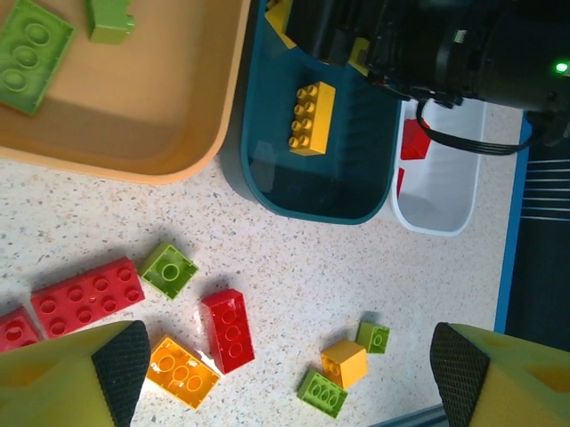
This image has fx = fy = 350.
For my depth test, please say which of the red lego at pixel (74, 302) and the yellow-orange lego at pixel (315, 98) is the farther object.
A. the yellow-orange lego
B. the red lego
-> A. the yellow-orange lego
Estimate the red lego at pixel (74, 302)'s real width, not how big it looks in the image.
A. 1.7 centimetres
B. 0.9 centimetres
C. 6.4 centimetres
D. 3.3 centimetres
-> D. 3.3 centimetres
